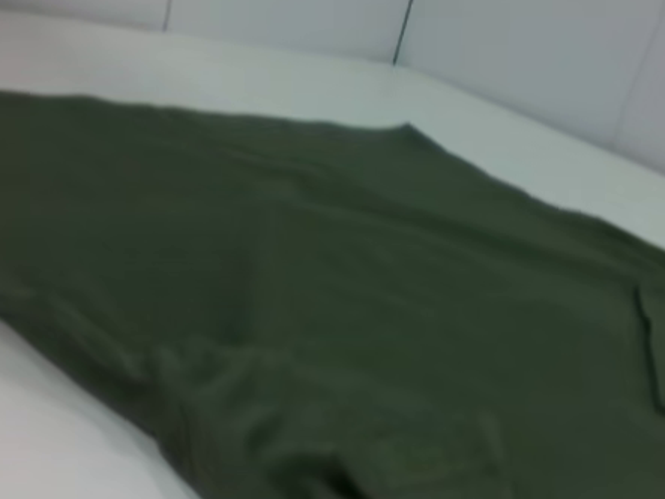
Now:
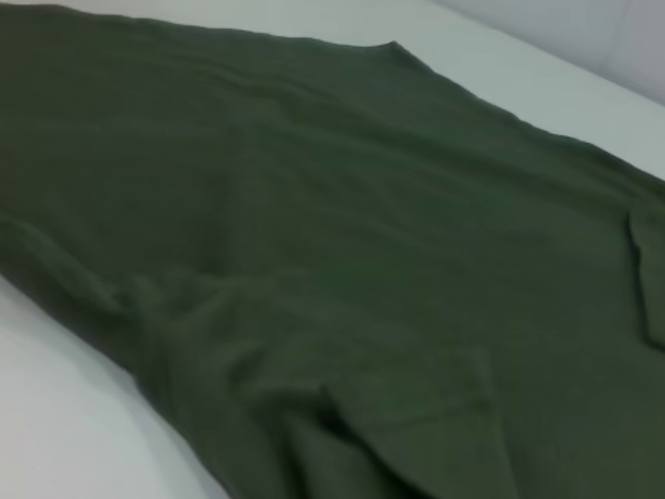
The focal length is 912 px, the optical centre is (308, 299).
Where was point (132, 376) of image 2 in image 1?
[156, 442]
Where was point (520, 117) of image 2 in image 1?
[530, 193]
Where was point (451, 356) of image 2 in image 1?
[461, 423]
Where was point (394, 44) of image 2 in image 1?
[408, 125]
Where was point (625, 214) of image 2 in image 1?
[634, 285]
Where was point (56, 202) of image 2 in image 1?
[84, 278]
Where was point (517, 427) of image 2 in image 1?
[526, 491]
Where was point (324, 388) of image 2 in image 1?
[338, 453]
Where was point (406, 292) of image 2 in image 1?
[418, 361]
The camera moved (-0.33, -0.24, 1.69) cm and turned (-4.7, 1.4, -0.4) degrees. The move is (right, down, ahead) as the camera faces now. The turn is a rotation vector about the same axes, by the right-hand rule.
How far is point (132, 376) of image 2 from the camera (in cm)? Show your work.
Same point in image 1: (156, 442)
Lens distortion: small
Without the rotation = (156, 442) rotated by (4.7, -1.4, 0.4) degrees = (134, 365)
Parallax in y = 365 - 376 = -11 px
Pixels from centre = 365 - 299 = 66 px
Depth = (focal length × move down - pixels from centre × move ahead) / parallax = (912 × (-0.24) - 66 × 1.69) / (-11) = (-218.88 - 111.54) / (-11) = -330.42 / (-11) = 30.0 cm
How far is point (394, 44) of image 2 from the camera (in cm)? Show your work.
Same point in image 1: (408, 125)
Lens distortion: small
Without the rotation = (408, 125) rotated by (4.7, -1.4, 0.4) degrees = (389, 47)
Parallax in x = 389 - 394 = -5 px, too small to triangulate
Depth by eye ≈ 85.6 cm
